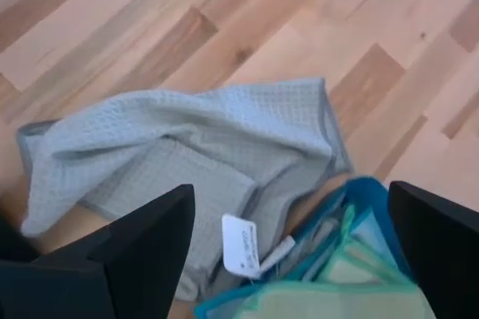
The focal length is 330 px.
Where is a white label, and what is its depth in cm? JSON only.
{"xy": [240, 228], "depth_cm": 27.2}
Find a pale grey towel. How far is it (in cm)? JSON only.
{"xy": [242, 140], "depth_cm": 31.3}
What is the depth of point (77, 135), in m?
0.255
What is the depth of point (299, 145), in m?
0.307
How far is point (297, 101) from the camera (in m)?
0.331
